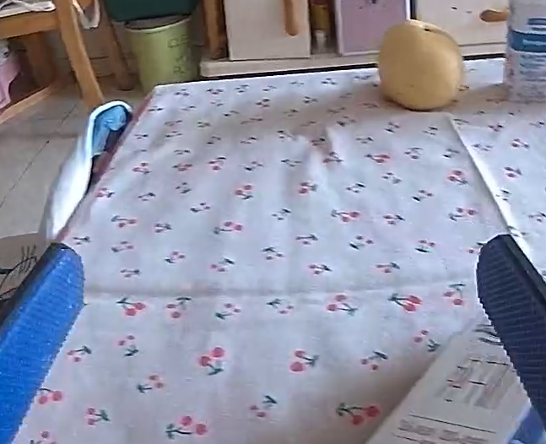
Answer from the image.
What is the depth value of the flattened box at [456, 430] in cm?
16.9
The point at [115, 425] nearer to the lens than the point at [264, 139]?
Yes.
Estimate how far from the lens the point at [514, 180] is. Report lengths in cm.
35.0
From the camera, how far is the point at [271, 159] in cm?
41.1
